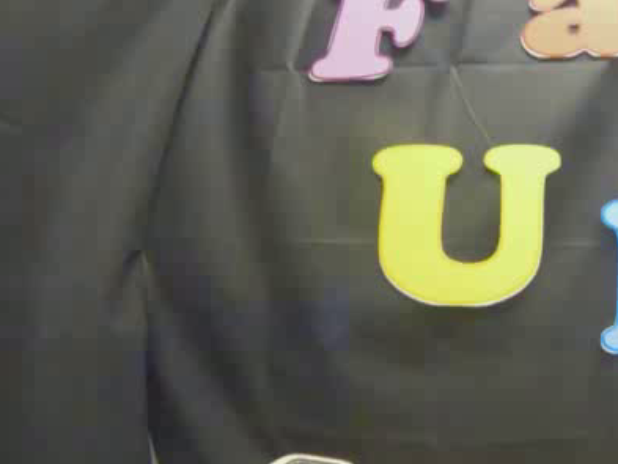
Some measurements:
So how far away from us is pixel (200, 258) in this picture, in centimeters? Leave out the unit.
114.8

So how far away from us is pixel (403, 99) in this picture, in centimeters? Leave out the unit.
99.1

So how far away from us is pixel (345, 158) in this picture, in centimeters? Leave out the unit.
102.9

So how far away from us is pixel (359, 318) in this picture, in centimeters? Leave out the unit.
97.7

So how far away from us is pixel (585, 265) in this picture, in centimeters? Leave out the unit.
79.7

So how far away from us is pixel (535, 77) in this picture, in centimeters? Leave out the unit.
87.6

